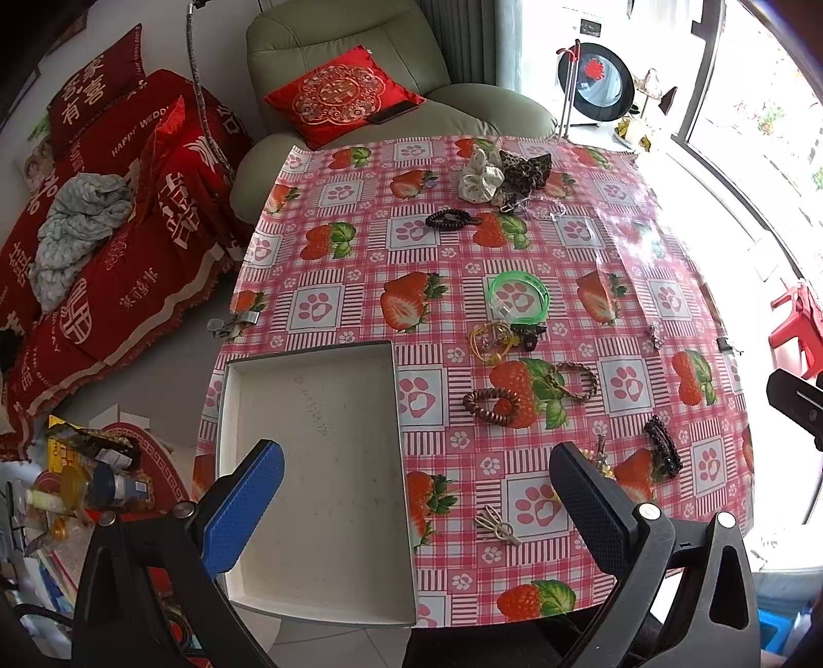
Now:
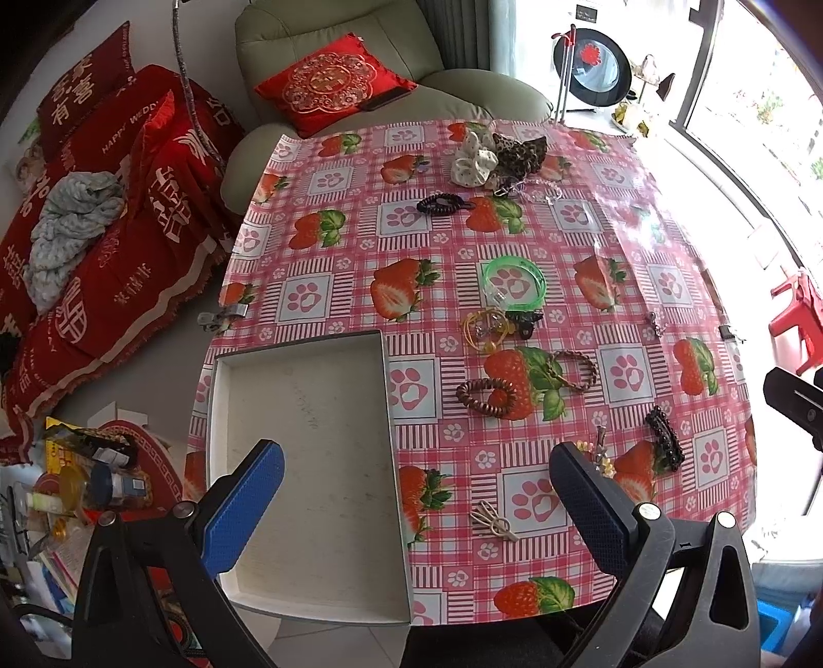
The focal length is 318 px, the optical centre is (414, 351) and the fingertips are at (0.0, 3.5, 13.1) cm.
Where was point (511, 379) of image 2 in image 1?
[515, 389]
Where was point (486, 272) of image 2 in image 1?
[492, 286]
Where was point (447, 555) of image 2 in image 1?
[452, 558]
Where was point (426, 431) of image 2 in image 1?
[433, 438]
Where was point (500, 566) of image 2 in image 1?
[503, 569]
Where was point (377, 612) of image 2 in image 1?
[382, 615]
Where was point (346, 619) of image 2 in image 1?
[349, 620]
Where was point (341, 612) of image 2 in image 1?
[345, 615]
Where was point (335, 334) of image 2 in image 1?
[346, 344]
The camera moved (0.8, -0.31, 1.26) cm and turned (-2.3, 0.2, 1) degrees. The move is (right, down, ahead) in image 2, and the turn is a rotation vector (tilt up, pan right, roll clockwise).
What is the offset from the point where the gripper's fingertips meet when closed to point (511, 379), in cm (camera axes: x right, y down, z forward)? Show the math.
Match in image 1: (515, 389)
Lens distortion: small
Corrected for the turn = (515, 389) rotated by (2.3, -0.2, -1) degrees = (514, 374)
Shift in y = 374 - 379 = -5 px, too small to triangulate
Depth ~ 31.9 cm
Right of the camera ~ 10.0 cm
Down from the camera ~ 2.9 cm
From the fingertips = (right, down, depth) - fingertips = (10.0, 2.9, 31.9) - (0.0, 3.5, 13.1) = (10.0, -0.6, 18.8) cm
Is that point where the fingertips would close? no
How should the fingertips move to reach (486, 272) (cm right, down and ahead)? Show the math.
Match in image 1: (492, 286)
Lens distortion: small
Corrected for the turn = (492, 286) rotated by (2.3, -0.2, -1) degrees = (490, 271)
Shift in x = 490 - 486 = 4 px, too small to triangulate
Depth ~ 35.3 cm
Right of the camera ~ 8.3 cm
Down from the camera ~ -9.2 cm
From the fingertips = (right, down, depth) - fingertips = (8.3, -9.2, 35.3) - (0.0, 3.5, 13.1) = (8.3, -12.7, 22.2) cm
Is that point where the fingertips would close? no
